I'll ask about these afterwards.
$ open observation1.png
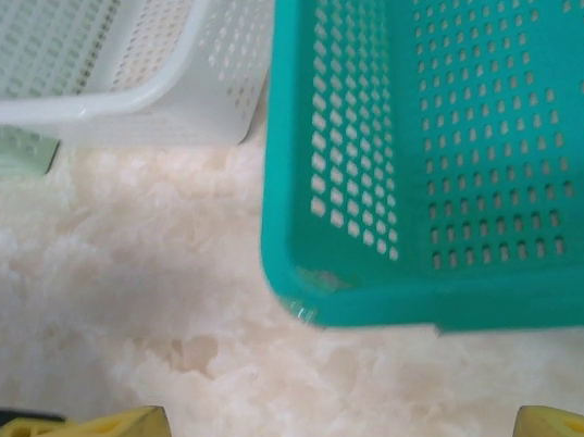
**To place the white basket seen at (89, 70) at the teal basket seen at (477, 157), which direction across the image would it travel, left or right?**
right

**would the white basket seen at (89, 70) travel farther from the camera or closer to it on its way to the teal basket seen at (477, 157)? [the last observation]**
closer

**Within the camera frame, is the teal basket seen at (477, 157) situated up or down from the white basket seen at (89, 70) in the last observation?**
down

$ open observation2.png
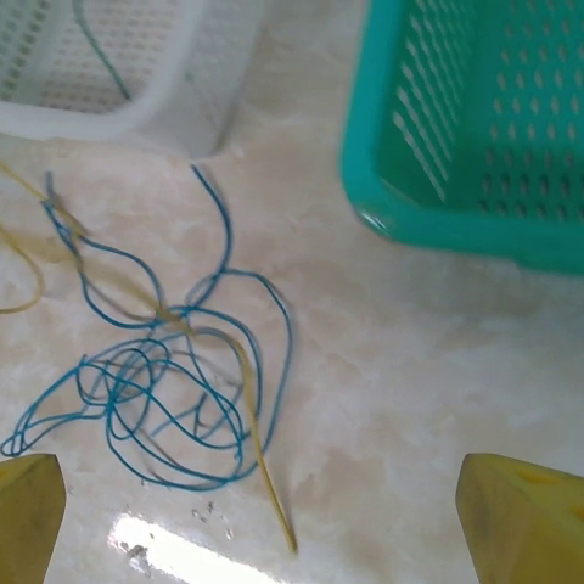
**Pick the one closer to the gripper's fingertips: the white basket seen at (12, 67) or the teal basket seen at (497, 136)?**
the teal basket

